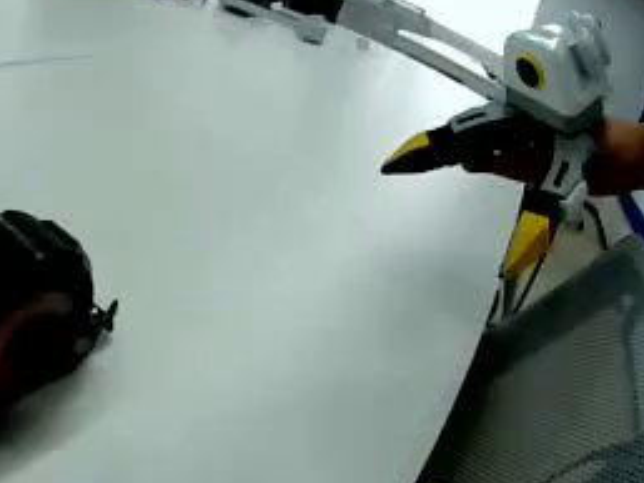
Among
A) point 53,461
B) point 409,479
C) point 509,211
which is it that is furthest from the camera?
point 509,211

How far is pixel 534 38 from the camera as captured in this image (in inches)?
13.49

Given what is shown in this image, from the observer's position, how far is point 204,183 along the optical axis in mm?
445

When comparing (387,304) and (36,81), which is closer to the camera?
(387,304)

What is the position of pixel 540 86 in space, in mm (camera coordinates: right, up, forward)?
(167, 108, 355)

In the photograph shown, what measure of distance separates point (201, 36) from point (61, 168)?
0.666 m

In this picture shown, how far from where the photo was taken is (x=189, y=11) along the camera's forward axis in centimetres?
116.9

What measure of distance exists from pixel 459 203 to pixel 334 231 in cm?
28.5

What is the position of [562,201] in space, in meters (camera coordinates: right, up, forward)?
(0.174, 0.028, 0.348)

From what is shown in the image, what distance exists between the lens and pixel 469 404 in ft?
1.282

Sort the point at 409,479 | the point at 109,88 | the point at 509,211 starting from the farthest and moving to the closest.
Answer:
the point at 509,211
the point at 109,88
the point at 409,479

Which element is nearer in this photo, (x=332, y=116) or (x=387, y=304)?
(x=387, y=304)

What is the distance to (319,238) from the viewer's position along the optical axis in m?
0.449

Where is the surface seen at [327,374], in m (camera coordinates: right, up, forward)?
(0.006, -0.078, 0.314)

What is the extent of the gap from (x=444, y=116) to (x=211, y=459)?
1.081m

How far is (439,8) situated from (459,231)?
529.9cm

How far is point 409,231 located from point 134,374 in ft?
1.166

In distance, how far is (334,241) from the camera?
0.457m

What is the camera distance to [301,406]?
0.283 metres

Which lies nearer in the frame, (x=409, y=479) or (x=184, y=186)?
(x=409, y=479)

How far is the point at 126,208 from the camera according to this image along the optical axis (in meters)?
0.367

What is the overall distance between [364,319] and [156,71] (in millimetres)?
474

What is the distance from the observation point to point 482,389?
408mm
